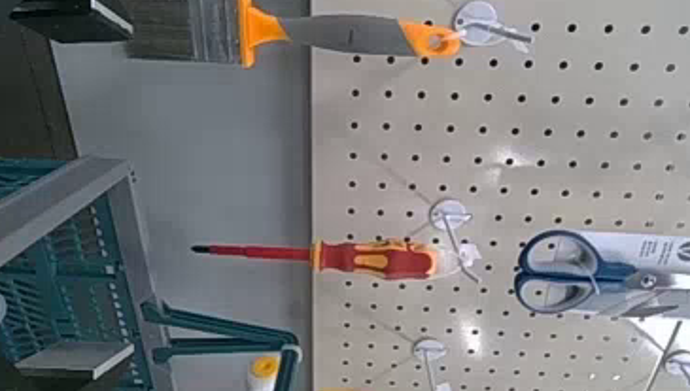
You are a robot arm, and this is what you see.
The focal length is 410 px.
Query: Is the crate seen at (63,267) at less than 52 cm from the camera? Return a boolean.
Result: true
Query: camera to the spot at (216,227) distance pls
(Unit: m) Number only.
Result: 0.457
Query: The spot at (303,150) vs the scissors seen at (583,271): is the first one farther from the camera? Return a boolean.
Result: true
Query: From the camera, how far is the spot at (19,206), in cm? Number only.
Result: 19.7
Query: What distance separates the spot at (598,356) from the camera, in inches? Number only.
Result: 18.7
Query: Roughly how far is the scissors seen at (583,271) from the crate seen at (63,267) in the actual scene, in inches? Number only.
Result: 15.8
